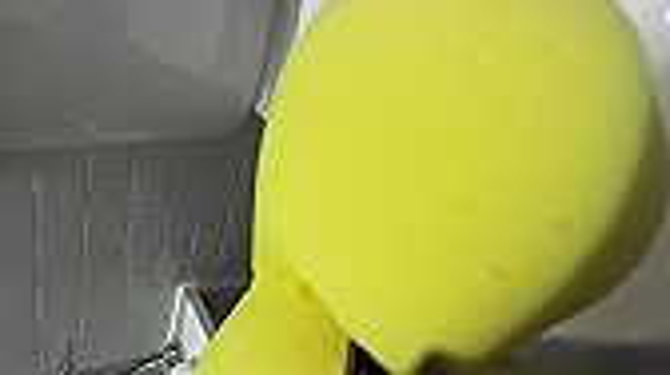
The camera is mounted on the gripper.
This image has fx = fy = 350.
Who's closer to the camera, point (x=201, y=157) or point (x=97, y=113)? -> Point (x=97, y=113).
Less than 100 centimetres between the lens and point (x=101, y=245)? Yes or no? -> yes
So how far away from us is point (x=197, y=113) in this picture? Give it in centimetres. -> I'd say 53.7 centimetres.
